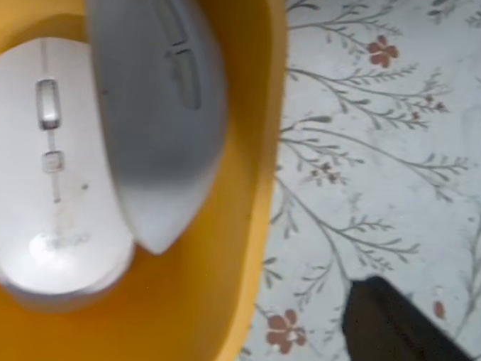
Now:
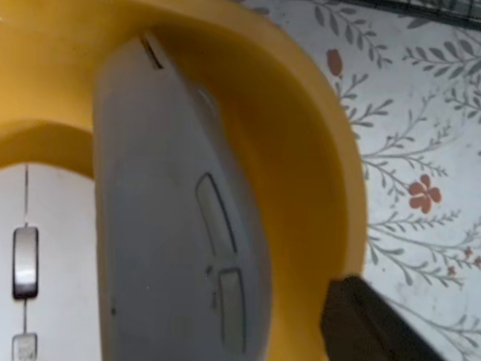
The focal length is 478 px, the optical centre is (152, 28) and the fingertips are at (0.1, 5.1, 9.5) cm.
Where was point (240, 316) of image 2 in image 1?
[194, 83]
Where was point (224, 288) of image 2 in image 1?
[180, 64]
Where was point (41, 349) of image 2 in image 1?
[65, 162]
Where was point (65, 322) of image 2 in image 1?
[81, 143]
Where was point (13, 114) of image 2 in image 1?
[31, 9]
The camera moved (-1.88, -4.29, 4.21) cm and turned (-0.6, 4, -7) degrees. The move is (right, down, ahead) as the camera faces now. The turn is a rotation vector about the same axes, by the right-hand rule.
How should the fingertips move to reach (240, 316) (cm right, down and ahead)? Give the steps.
Same point in image 1: (194, 83)
Lens distortion: small
Without the rotation = (194, 83) rotated by (0.6, -4, 7) degrees = (154, 80)
Shift in y = 80 - 316 = -236 px
Pixels from centre = 80 - 28 = 52 px
Depth = (focal length * move down - pixels from centre * move ahead) / shift = (478 * (-4.29) - 52 * 4.21) / (-236) = (-2050.62 - 218.92) / (-236) = -2269.54 / (-236) = 9.6 cm
Right of the camera ≈ 1.8 cm
Down from the camera ≈ 5.4 cm
Offset = (right, down, depth) - fingertips = (1.8, 5.4, 9.6) - (0.1, 5.1, 9.5) = (1.7, 0.3, 0.1) cm
Is that point where the fingertips would close? yes
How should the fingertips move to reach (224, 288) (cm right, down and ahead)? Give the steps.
Same point in image 1: (180, 64)
Lens distortion: small
Without the rotation = (180, 64) rotated by (0.6, -4, 7) degrees = (142, 60)
Shift in y = 60 - 288 = -228 px
Pixels from centre = 60 - 28 = 32 px
Depth = (focal length * move down - pixels from centre * move ahead) / shift = (478 * (-4.29) - 32 * 4.21) / (-228) = (-2050.62 - 134.72) / (-228) = -2185.34 / (-228) = 9.6 cm
Right of the camera ≈ 1.4 cm
Down from the camera ≈ 4.8 cm
Offset = (right, down, depth) - fingertips = (1.4, 4.8, 9.6) - (0.1, 5.1, 9.5) = (1.3, -0.3, 0.1) cm
Is that point where the fingertips would close? yes
